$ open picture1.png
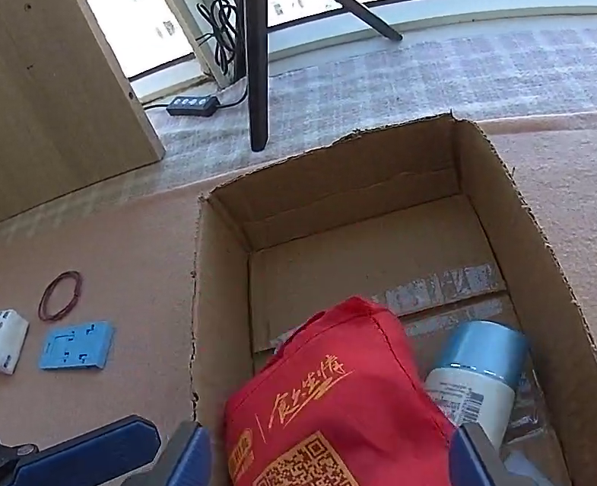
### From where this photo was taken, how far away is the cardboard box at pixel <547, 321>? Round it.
0.19 metres

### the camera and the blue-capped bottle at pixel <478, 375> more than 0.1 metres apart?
yes

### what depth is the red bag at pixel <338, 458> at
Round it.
0.16 metres

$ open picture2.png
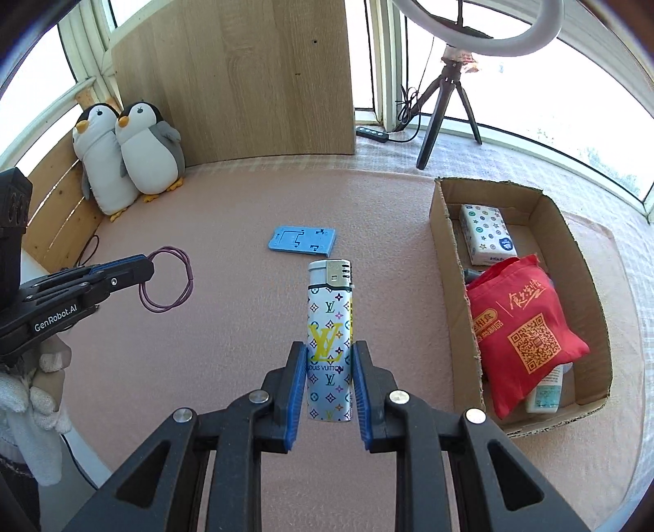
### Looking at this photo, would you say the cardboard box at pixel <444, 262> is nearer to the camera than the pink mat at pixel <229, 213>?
yes

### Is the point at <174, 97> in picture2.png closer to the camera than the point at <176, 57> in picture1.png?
yes

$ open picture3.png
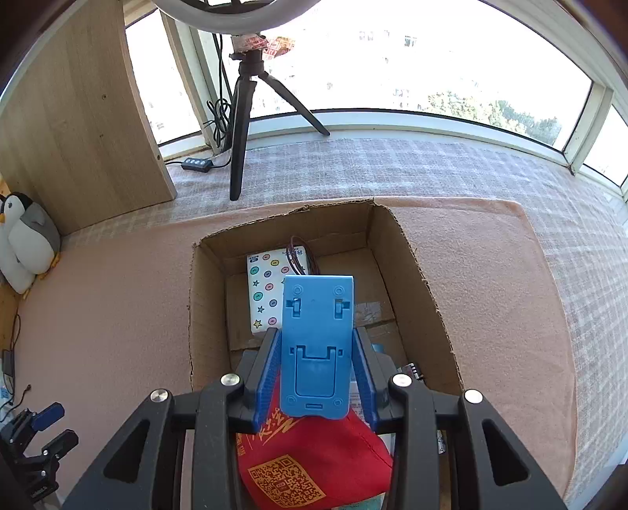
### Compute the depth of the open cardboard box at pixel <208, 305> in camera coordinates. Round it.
0.19 metres

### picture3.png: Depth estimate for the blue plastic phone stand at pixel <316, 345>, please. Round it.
0.12 metres

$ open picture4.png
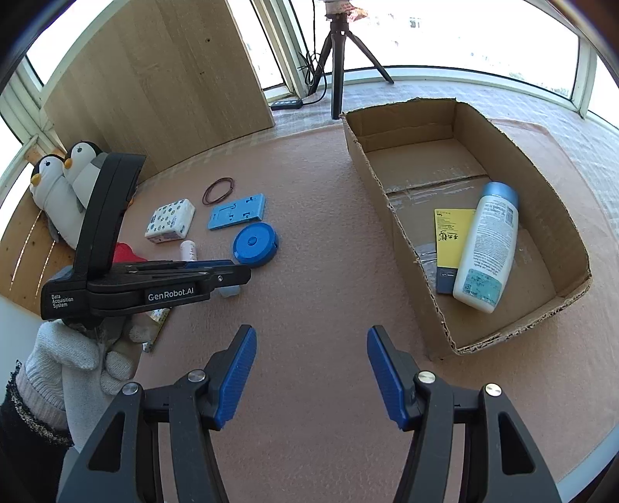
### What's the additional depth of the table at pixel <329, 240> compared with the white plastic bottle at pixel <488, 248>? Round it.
0.08 metres

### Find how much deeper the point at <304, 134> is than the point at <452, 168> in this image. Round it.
0.10 metres

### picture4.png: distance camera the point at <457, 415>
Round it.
0.06 metres

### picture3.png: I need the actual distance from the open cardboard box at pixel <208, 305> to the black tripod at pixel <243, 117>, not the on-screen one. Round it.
0.22 metres

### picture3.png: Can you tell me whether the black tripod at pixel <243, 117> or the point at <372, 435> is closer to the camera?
the point at <372, 435>

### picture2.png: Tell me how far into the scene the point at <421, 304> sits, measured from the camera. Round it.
0.24 metres

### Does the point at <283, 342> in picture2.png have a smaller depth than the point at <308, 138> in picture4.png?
yes

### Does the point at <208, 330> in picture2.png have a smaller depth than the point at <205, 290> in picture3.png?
no

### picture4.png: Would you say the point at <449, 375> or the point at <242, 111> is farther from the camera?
the point at <242, 111>

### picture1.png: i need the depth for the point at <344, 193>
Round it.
0.30 metres

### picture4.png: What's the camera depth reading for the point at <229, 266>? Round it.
0.20 metres

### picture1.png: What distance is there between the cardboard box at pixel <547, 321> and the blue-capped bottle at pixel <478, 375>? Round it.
0.04 metres

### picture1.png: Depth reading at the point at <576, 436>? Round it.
0.17 metres

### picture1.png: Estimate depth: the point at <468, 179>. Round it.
0.28 metres

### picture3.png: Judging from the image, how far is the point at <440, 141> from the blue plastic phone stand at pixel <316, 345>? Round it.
0.42 metres

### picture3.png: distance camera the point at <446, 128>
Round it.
0.35 metres

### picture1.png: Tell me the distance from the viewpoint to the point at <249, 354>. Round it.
0.27 metres

